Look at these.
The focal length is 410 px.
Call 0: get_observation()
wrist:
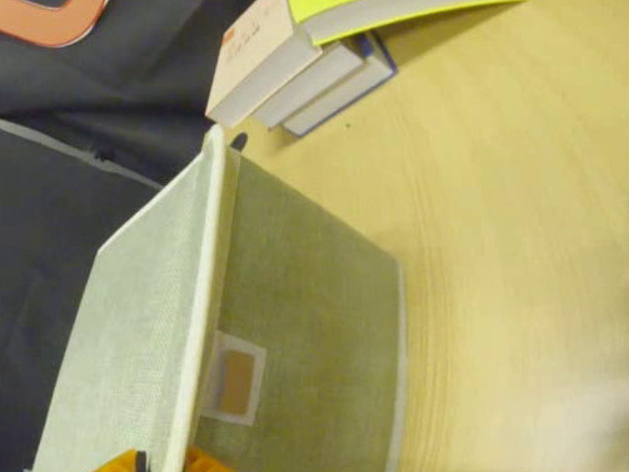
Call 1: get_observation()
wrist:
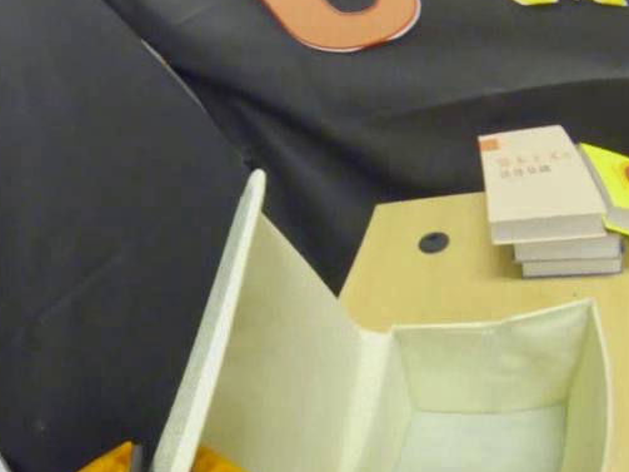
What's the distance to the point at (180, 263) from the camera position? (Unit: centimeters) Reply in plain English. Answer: The estimated depth of the point at (180, 263) from the camera is 86.4 cm.
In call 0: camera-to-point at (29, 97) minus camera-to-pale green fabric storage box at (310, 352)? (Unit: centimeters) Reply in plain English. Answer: Measured from the camera, the point at (29, 97) sits behind the pale green fabric storage box at (310, 352) by 59.1 cm.
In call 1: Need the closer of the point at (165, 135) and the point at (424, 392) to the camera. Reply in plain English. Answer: Of the point at (165, 135) and the point at (424, 392), nearest the camera position is the point at (424, 392).
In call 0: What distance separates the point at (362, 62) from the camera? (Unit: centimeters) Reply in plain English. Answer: In camera coordinates, the point at (362, 62) has a depth of 42.3 cm.
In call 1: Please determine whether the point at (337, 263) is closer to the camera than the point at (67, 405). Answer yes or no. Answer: No.
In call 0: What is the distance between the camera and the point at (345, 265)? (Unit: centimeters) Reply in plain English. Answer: The distance from the camera to the point at (345, 265) is 24.1 cm.
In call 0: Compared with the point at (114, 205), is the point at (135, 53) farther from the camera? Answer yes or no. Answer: No.
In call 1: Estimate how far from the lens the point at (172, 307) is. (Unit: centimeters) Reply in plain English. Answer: The point at (172, 307) has a depth from the camera of 85.5 cm.
